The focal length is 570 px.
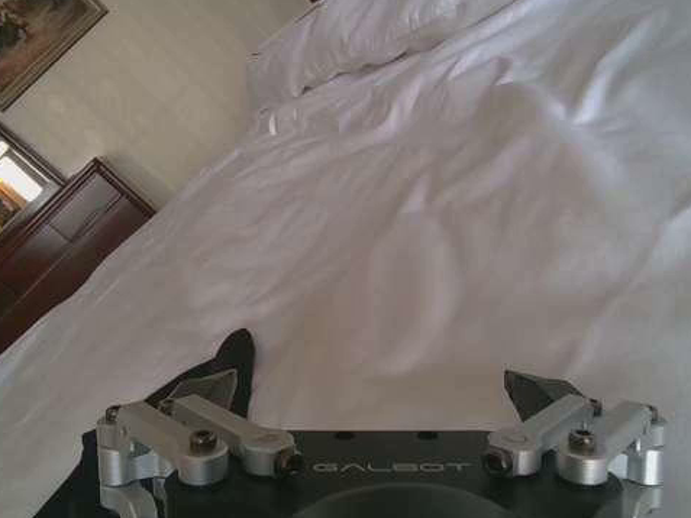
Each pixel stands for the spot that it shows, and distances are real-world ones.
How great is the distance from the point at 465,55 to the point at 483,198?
0.26 meters

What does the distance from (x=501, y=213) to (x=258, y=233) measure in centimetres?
36.9

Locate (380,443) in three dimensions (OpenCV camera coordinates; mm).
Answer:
(8, 43, 133)

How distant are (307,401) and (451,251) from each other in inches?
4.40

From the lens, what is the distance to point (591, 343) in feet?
0.68

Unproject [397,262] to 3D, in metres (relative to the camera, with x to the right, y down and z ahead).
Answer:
(0.031, 0.002, 0.337)

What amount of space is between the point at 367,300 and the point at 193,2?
3344mm

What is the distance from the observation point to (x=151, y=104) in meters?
3.22

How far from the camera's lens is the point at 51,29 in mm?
2984

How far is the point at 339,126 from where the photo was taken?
0.74 metres

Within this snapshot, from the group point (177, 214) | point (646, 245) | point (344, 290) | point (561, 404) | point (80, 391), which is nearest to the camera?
point (561, 404)

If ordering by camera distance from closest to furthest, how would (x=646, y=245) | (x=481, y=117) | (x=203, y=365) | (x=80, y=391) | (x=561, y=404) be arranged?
(x=561, y=404) → (x=646, y=245) → (x=481, y=117) → (x=203, y=365) → (x=80, y=391)

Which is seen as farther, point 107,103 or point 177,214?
point 107,103

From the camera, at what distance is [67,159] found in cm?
313.2

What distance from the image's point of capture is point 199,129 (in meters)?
3.33

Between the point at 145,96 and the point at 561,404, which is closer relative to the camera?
the point at 561,404

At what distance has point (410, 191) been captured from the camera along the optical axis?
395 mm

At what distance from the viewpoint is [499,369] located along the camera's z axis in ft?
0.76

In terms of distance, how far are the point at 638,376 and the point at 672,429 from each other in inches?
0.82

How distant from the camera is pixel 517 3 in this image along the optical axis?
1.699 ft

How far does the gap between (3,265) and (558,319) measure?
3.05 metres

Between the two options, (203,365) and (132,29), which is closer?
(203,365)

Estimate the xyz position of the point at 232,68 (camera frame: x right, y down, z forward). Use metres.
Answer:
(-0.666, -1.124, 3.328)
